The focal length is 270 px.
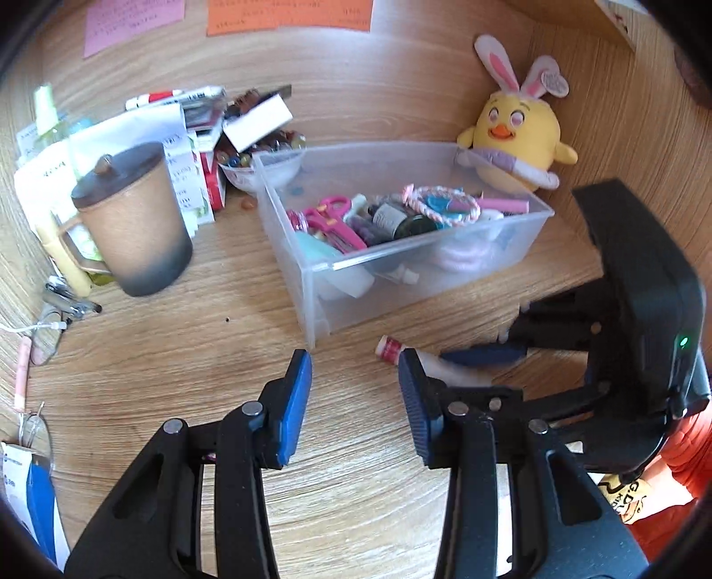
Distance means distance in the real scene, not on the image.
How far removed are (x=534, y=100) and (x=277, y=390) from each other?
1.572 feet

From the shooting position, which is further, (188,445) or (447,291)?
(447,291)

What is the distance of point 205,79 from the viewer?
22.6cm

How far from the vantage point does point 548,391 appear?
0.556 feet

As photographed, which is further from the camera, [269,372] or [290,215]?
[290,215]

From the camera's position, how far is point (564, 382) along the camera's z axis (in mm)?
175

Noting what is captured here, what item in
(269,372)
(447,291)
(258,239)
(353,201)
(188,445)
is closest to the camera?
(188,445)

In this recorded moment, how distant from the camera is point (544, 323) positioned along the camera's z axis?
0.142 metres

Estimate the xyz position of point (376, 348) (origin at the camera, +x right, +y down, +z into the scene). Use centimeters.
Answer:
(1.4, 4.3, 18.9)

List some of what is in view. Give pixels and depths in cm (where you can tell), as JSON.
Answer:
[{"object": "lidded mug", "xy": [134, 222], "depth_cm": 14.6}, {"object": "braided ring", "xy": [440, 205]}, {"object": "dark bottle", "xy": [400, 220], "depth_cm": 20.5}, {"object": "clear bin", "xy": [400, 289]}, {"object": "red-capped tube", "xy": [389, 348], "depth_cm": 18.3}, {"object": "plush chick", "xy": [515, 133], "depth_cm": 30.0}]

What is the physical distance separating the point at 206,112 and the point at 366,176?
18.8 centimetres

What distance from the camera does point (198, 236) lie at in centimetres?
25.4

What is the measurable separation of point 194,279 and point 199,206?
0.090 m

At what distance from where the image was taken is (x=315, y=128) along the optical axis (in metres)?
0.335

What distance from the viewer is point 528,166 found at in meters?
0.297

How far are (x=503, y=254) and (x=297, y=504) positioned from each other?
0.851 ft

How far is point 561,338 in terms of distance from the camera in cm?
12.8

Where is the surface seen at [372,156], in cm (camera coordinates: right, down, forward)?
(1.8, -14.1, 27.0)
